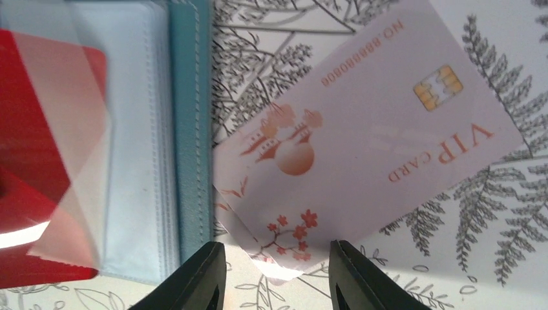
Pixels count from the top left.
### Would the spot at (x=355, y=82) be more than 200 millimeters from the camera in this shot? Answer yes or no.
no

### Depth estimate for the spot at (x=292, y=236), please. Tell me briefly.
Close to 98 millimeters.

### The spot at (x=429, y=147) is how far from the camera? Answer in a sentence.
I'd estimate 85 millimeters.

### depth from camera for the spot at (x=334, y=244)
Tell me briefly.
Somewhere near 93 millimeters.

